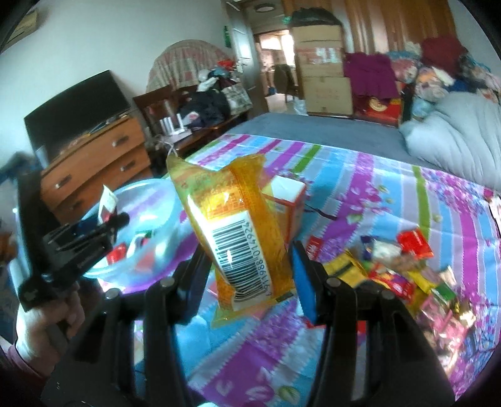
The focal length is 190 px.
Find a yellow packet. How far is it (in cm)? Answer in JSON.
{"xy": [235, 226], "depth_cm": 10.0}
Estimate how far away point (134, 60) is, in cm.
119.5
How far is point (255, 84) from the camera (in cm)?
231.9
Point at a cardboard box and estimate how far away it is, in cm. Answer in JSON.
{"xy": [326, 95], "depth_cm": 133.6}
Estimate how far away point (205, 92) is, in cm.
174.9
